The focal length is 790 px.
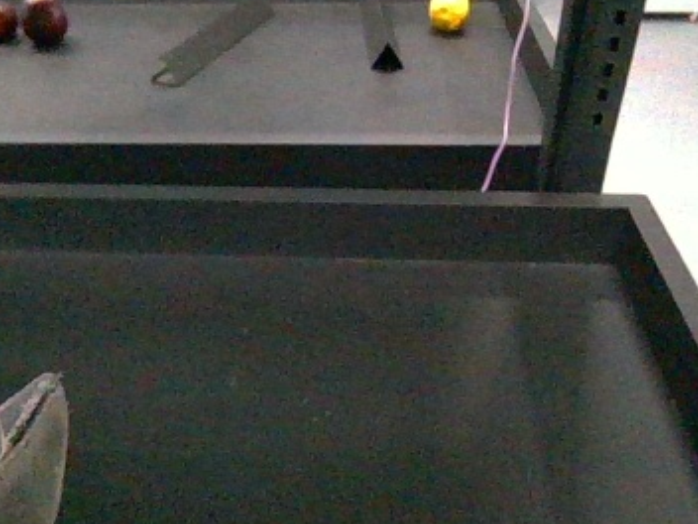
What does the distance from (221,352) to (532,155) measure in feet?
1.327

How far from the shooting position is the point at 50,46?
1.283 meters

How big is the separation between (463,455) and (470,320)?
6.54 inches

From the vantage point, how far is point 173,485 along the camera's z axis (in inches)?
23.10

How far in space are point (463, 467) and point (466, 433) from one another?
0.037 meters

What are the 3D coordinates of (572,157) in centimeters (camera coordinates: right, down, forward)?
(22.8, -10.7, 81.1)

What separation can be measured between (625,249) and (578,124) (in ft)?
0.434

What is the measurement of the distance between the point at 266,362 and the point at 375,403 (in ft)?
0.350

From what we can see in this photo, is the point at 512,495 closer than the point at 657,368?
Yes

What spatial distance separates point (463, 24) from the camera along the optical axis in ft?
4.514

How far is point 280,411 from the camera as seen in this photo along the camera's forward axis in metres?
0.652

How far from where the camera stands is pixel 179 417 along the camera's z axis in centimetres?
64.3

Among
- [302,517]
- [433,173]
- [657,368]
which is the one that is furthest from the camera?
[433,173]

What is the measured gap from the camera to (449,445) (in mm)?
627

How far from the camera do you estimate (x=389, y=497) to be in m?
0.580

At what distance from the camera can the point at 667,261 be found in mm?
717

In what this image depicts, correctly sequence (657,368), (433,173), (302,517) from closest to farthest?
(302,517)
(657,368)
(433,173)

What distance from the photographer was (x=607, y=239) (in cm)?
80.8

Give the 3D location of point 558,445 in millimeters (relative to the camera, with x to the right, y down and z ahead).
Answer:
(164, 144, 630)

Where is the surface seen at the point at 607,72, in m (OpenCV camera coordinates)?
(0.245, -0.180, 0.749)

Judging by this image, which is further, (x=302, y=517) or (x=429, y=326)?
(x=429, y=326)

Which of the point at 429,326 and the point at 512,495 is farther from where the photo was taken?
the point at 429,326

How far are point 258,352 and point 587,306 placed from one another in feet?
1.050
